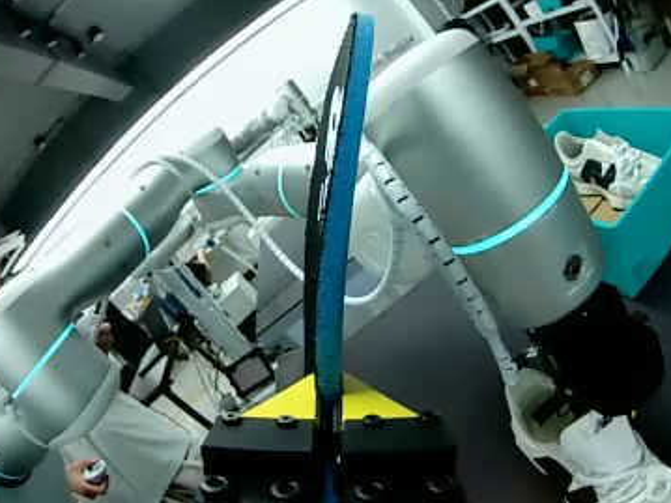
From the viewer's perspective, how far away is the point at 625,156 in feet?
1.768

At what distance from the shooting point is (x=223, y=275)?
408.8 centimetres

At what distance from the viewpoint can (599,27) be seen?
92.80 inches

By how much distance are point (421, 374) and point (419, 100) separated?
573 millimetres

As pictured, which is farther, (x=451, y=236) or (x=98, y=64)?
(x=98, y=64)

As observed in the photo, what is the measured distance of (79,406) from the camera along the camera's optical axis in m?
0.323

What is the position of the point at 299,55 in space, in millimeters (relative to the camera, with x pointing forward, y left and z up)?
(4250, 422, 2330)

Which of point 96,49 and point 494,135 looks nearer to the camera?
point 494,135

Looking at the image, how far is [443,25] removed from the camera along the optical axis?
4.224 metres

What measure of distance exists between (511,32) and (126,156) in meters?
4.785

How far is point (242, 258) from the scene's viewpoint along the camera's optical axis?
13.790 ft

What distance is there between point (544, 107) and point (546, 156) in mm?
3637

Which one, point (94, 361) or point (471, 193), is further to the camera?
point (94, 361)

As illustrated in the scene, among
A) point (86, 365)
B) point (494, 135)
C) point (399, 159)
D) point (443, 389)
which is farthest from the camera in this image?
point (443, 389)

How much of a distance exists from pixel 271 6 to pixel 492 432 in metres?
4.882

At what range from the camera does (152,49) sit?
3984mm

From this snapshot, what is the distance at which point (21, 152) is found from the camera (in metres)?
3.637

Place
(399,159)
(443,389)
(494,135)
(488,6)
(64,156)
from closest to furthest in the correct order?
(494,135), (399,159), (443,389), (488,6), (64,156)

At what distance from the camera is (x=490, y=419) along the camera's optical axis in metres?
0.494

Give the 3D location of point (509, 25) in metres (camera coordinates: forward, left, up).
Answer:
(3.629, -2.002, 2.556)

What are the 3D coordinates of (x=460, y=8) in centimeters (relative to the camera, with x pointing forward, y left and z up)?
(409.8, -159.9, 305.0)

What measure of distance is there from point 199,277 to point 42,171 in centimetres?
295.6

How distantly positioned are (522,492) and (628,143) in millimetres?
650
